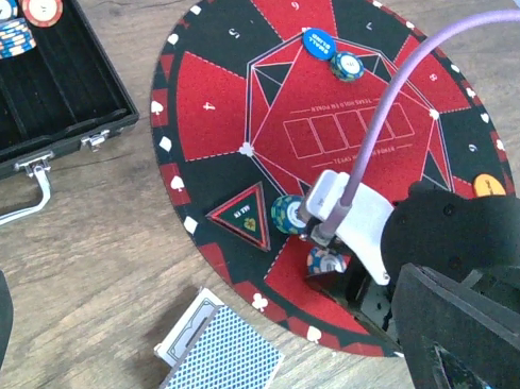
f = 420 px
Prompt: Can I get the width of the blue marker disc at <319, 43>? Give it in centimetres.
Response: 4.9

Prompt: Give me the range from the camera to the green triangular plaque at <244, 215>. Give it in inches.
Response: 16.1

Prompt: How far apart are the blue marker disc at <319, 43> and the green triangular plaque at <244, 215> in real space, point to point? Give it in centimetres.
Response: 26.4

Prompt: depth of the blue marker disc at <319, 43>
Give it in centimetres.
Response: 54.0

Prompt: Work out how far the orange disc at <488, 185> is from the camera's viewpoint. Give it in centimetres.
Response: 52.7

